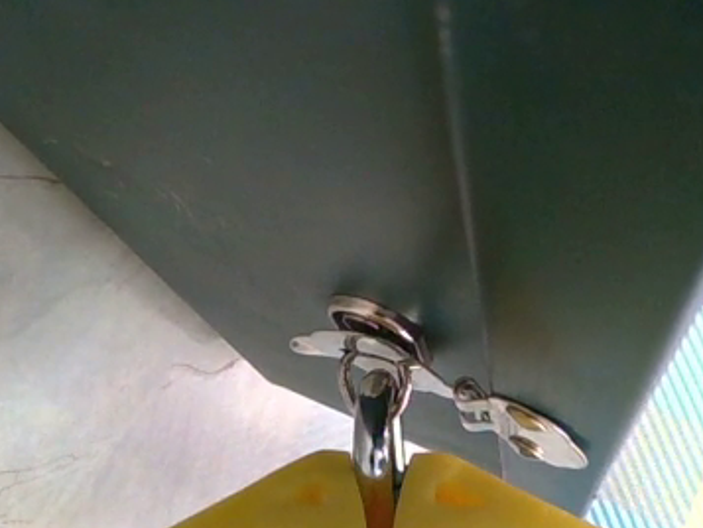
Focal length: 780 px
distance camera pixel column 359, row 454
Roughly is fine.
9 cm.
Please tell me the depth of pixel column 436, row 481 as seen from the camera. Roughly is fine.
8 cm.
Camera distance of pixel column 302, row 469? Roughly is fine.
9 cm.
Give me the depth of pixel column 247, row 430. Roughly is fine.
21 cm.
